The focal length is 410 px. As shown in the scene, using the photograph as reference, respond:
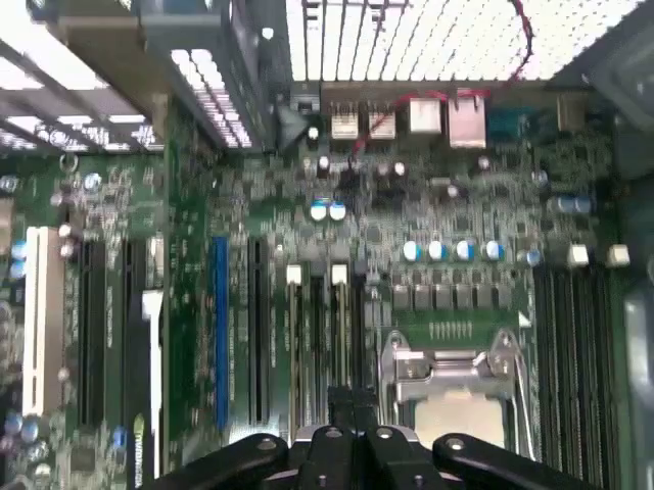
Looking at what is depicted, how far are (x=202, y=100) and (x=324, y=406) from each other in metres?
0.146

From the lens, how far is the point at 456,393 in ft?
0.642

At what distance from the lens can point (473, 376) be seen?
0.647 feet

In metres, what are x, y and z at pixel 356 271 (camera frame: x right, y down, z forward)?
(0.015, 0.010, 0.202)

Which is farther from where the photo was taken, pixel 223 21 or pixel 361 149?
pixel 361 149

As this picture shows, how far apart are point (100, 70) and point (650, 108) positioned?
19.4 cm

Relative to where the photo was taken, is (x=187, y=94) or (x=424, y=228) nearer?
(x=187, y=94)

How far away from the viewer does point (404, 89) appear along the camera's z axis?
17.7 cm

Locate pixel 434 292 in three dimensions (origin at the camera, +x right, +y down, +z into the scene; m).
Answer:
(0.054, 0.021, 0.202)

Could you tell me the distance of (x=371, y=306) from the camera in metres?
0.203

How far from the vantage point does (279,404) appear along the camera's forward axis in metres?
0.198

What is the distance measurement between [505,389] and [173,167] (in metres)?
0.180

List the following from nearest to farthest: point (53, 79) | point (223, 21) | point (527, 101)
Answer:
point (223, 21), point (53, 79), point (527, 101)

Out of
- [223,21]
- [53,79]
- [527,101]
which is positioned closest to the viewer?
[223,21]

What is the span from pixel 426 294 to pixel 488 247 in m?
0.039

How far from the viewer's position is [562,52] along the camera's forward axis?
15.1cm

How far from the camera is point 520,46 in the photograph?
14.6 centimetres

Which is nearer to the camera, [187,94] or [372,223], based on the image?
[187,94]

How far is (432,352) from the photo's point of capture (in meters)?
0.200

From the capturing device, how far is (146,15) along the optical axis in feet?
0.317

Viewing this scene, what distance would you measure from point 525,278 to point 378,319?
0.079m

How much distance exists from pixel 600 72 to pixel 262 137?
0.466 ft

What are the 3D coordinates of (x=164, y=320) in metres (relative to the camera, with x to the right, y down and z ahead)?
(-0.053, 0.023, 0.132)
